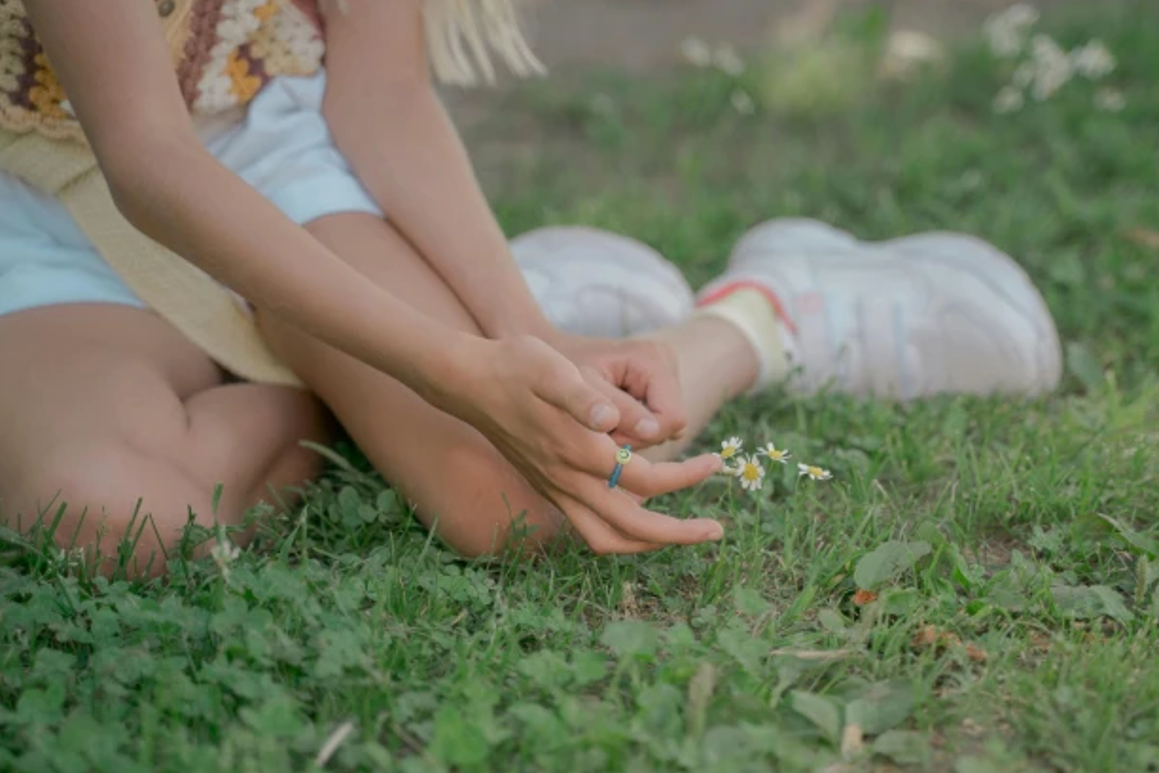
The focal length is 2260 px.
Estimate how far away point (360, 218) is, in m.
1.409
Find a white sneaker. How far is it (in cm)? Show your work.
Position in the image: (898, 313)
Endpoints: (728, 271), (1061, 351)
Span in the image = sqrt((1061 - 728)**2 + (351 - 271)**2) = 342 px
Physical span ~ 23.5 cm
Depth = focal length * physical span / span in the image = 2260 * 23.5 / 342 = 155.3 cm
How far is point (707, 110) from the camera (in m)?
2.090
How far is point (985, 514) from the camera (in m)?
1.369
